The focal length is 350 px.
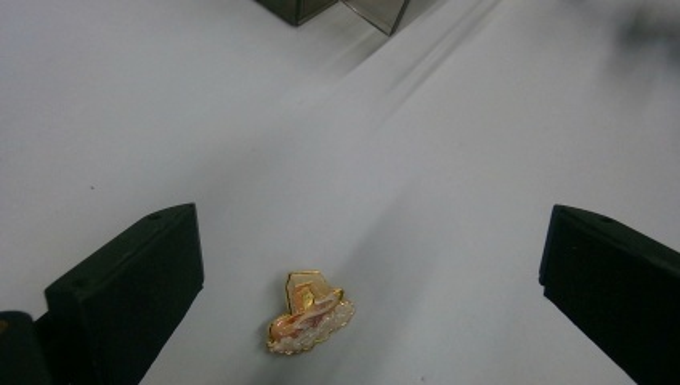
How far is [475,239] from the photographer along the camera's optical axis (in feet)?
0.624

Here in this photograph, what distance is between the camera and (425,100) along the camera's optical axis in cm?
23.2

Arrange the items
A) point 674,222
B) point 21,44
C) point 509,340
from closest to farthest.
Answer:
point 509,340, point 21,44, point 674,222

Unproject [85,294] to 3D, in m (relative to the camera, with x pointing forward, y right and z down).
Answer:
(0.054, -0.040, 0.016)

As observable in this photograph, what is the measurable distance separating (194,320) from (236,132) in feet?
0.321

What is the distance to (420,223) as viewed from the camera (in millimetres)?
188

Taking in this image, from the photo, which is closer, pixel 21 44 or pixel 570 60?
pixel 21 44

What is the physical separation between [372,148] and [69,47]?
0.181 metres

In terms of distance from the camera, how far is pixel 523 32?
29.4cm

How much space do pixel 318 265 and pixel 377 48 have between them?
16.3 cm

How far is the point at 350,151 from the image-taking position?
20.0cm

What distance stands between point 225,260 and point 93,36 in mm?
159

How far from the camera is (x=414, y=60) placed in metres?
0.249

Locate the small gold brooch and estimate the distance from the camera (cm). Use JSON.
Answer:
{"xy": [310, 315], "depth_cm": 14.8}

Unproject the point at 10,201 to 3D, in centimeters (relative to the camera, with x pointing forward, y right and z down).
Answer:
(15.1, -14.4, 0.4)

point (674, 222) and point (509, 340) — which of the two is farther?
point (674, 222)

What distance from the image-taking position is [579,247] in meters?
0.079

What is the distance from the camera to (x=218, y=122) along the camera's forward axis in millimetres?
191
